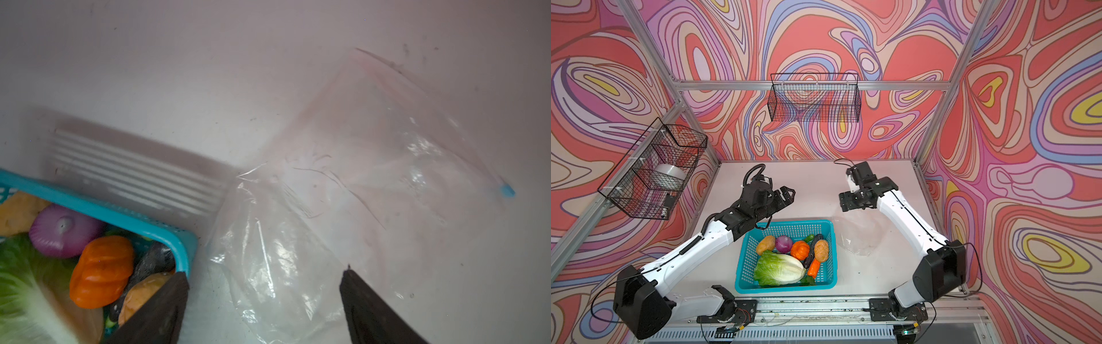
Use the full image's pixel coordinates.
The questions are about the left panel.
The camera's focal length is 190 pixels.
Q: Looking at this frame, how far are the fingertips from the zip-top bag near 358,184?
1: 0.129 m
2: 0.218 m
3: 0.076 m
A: 2: 0.218 m
